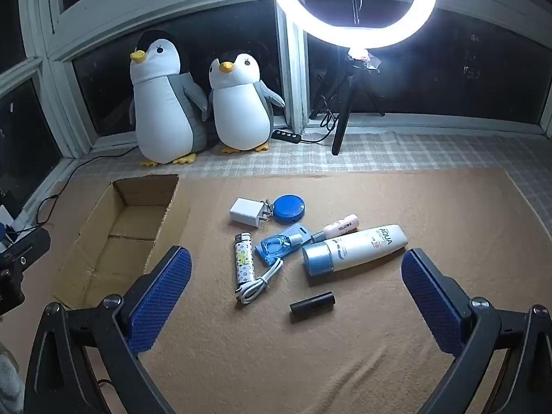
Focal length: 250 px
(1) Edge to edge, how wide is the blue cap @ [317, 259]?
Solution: 34 mm
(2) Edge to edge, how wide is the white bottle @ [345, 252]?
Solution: 41 mm
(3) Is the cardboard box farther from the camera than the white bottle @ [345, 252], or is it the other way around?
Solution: the cardboard box
